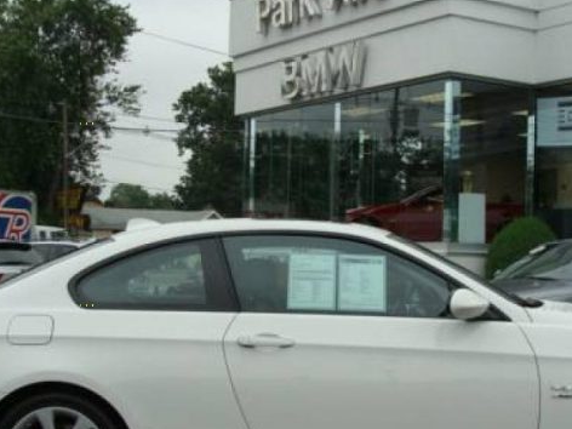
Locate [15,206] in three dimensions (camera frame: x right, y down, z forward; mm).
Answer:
(-6114, -173, 21843)

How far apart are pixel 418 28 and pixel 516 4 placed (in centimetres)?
190

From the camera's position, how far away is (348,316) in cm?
473

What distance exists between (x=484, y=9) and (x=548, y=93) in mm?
2101

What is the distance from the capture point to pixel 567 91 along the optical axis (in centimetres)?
1787

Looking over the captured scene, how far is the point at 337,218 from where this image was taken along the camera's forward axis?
20.0 meters

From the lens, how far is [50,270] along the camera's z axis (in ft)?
16.2

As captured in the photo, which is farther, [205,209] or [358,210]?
[205,209]

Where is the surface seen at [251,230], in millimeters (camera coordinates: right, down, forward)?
(-179, 86, 4991)

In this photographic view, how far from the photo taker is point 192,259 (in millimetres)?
4916

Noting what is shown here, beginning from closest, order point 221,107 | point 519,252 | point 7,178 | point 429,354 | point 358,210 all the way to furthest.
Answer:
1. point 429,354
2. point 519,252
3. point 358,210
4. point 7,178
5. point 221,107

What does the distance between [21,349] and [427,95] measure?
14.3 m

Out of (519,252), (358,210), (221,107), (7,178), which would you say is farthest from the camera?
(221,107)

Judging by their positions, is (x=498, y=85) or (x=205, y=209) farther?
(x=205, y=209)

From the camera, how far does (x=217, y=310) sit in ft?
15.6

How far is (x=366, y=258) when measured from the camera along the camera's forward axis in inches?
193

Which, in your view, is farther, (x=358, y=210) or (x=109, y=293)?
(x=358, y=210)

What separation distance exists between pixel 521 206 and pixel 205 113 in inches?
2157

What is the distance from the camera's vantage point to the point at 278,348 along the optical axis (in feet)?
15.2

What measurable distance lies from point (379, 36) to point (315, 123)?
2889 mm

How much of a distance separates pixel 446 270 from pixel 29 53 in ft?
155

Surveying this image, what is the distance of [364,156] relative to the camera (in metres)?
19.7

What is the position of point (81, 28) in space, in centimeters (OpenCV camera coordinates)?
(-1066, -972, 5070)
